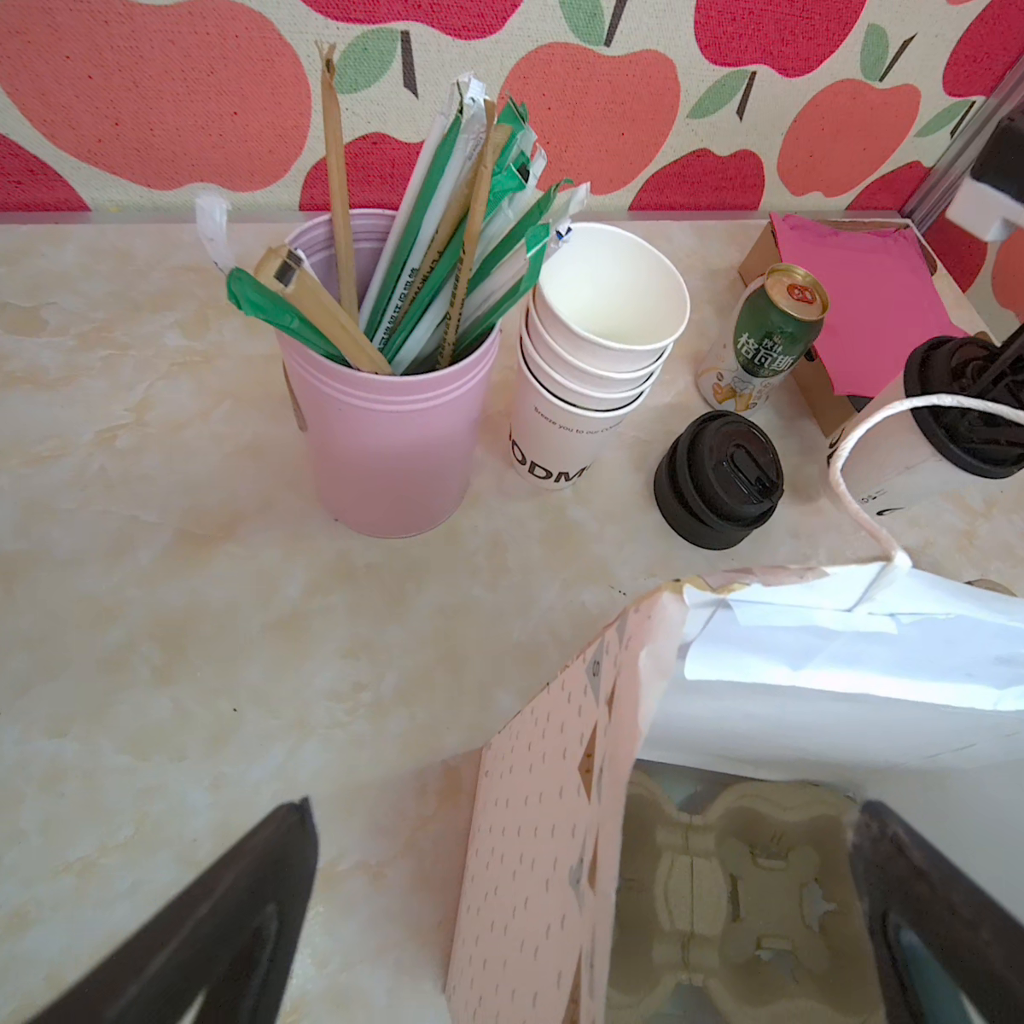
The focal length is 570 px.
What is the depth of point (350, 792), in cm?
31.5
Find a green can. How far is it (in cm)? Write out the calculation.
Pixel: (750, 360)
Edges: (735, 323), (795, 362)
Span in the image = √((795 - 735)² + (362 - 323)²) = 72 px
Physical span ≈ 5.5 cm
Depth = focal length × physical span / span in the image = 570 × 5.5 / 72 = 43.5 cm
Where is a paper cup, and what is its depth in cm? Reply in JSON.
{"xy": [613, 300], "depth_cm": 34.7}
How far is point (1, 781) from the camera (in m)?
0.278
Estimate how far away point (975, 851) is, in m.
0.280
